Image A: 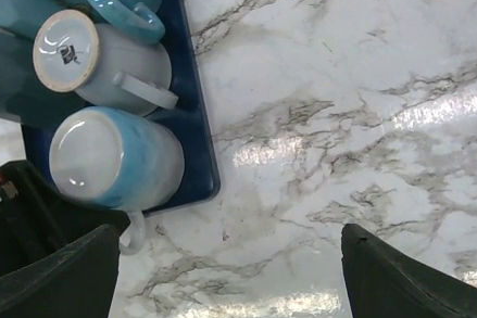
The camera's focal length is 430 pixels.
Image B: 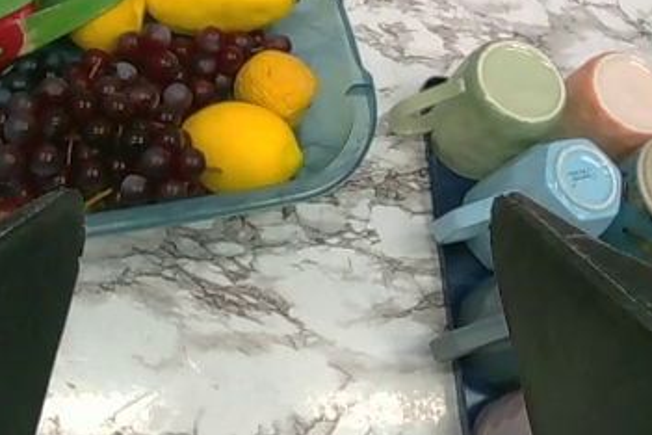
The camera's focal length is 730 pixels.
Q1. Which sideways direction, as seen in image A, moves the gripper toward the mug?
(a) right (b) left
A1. b

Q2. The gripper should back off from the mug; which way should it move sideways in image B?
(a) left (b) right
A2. a

